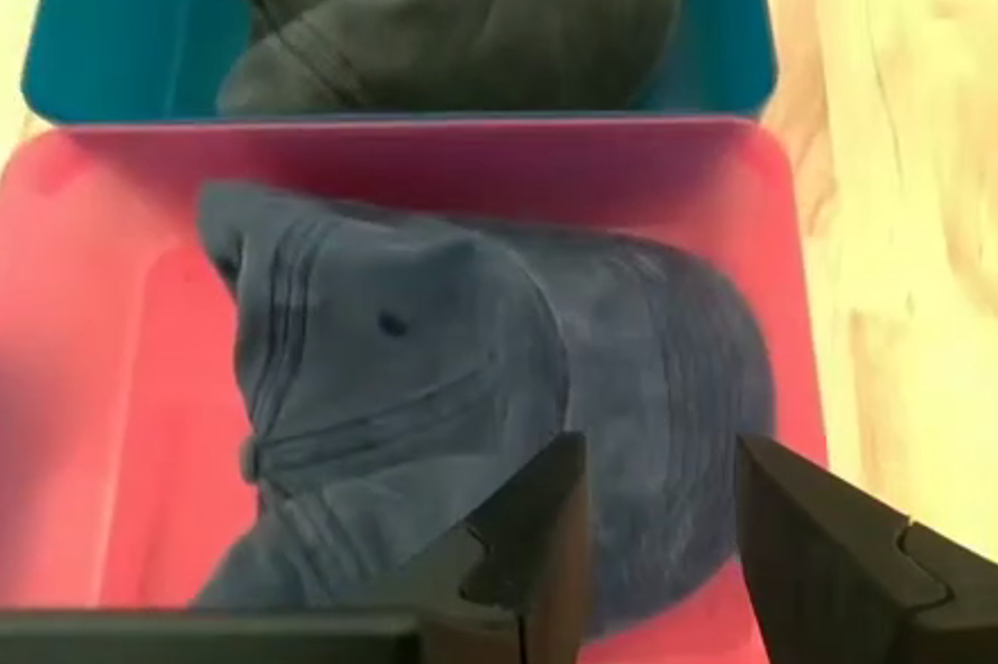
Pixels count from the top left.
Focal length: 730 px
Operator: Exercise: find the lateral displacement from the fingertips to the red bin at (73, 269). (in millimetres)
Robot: Left by 197mm.
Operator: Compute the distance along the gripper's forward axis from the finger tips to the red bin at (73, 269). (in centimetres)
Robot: ~15.4cm.
